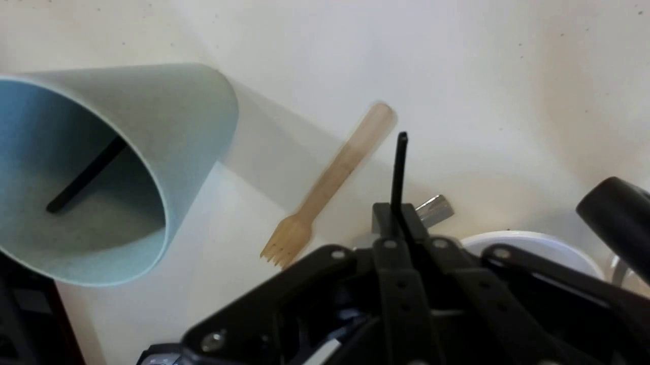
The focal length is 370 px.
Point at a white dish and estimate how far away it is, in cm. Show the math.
Location: (539, 244)
Edge pixels: (470, 236), (593, 260)
Size in pixels = sqrt((593 - 470)^2 + (260 - 236)^2) = 125 px
True size ≈ 8.3 cm
Depth = focal length * true size / size in pixels = 370 * 8.3 / 125 = 24.6 cm
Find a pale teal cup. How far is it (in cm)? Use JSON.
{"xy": [198, 116], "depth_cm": 17.2}
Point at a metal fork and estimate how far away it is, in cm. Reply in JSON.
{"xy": [434, 211], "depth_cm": 26.2}
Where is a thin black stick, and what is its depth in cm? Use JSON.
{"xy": [83, 177], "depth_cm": 17.5}
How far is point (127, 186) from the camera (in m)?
0.20
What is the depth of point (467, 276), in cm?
10.2
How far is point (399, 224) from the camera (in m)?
0.15
